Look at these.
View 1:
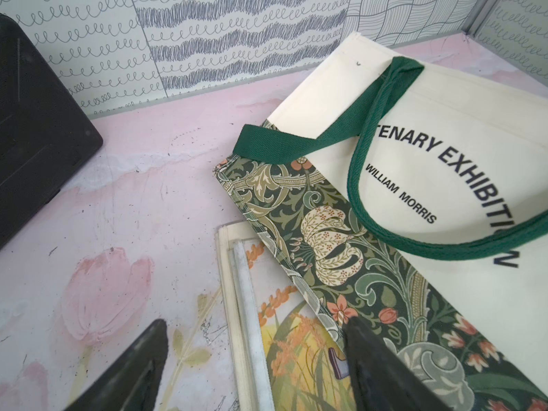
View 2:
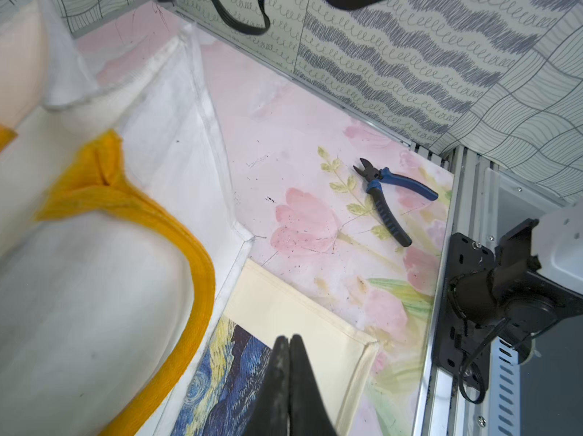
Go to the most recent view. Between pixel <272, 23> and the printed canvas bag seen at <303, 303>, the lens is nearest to the printed canvas bag seen at <303, 303>.
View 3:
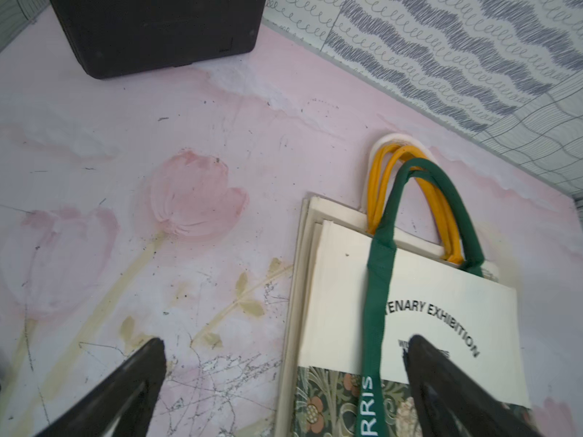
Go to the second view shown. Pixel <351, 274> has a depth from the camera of 35 centimeters.
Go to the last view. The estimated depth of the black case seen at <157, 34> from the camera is 27 centimeters.
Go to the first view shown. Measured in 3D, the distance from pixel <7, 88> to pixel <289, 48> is 48 centimeters.
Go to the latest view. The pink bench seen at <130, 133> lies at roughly 29 centimeters from the camera.
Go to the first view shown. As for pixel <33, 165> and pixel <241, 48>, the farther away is pixel <241, 48>.
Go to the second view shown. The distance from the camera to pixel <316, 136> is 44 centimeters.
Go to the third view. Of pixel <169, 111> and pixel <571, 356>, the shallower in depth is pixel <169, 111>.
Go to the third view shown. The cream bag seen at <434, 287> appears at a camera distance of 34 centimeters.
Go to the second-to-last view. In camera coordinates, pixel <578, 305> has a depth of 23 centimeters.
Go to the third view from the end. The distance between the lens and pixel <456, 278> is 22 centimeters.
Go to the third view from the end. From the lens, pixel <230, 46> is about 46 centimeters away.
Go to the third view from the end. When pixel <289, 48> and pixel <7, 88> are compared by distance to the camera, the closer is pixel <7, 88>.
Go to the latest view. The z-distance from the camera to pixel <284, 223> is 33 centimeters.
